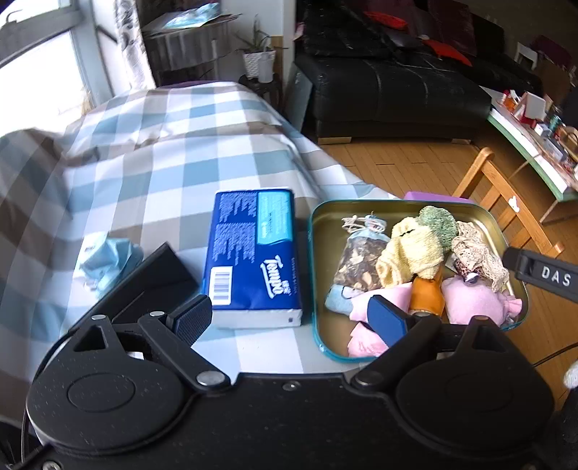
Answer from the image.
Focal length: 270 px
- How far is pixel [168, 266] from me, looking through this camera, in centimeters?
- 27.9 cm
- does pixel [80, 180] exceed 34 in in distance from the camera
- no
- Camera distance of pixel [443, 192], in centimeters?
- 100.4 cm
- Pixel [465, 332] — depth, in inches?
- 3.0 in
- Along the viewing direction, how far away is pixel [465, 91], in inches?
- 38.3 in
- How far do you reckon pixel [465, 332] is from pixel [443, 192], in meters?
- 1.118 m
